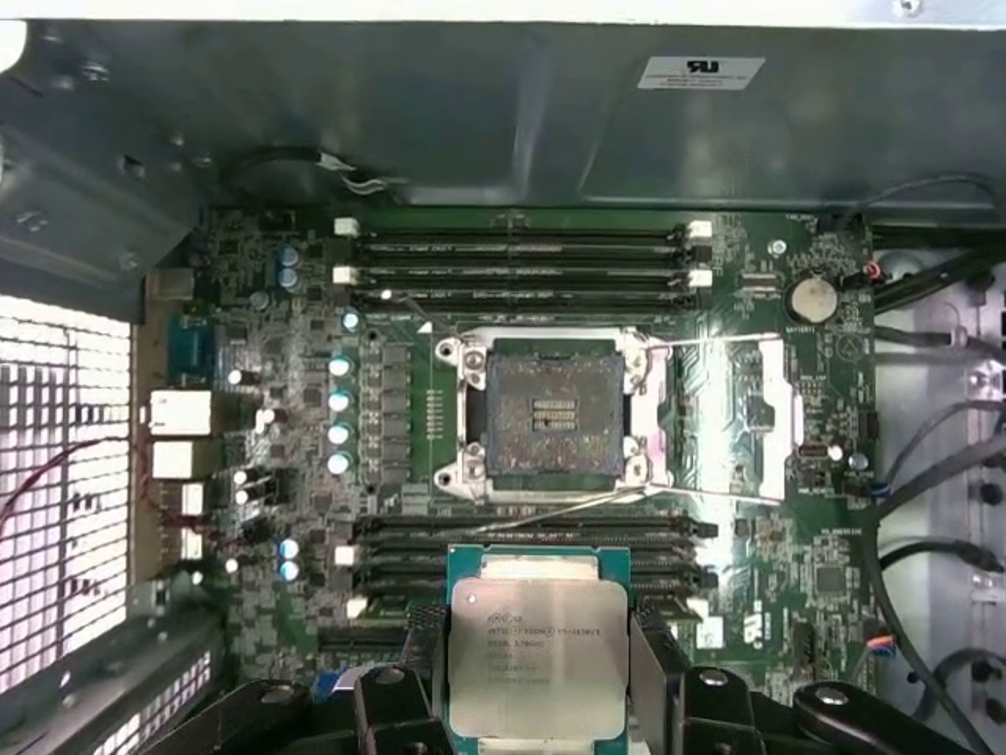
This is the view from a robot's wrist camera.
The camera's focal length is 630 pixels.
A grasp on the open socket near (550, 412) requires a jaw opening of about 8.5 centimeters.
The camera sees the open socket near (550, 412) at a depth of 27.0 centimeters.
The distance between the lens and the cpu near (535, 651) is 15.0 centimeters.
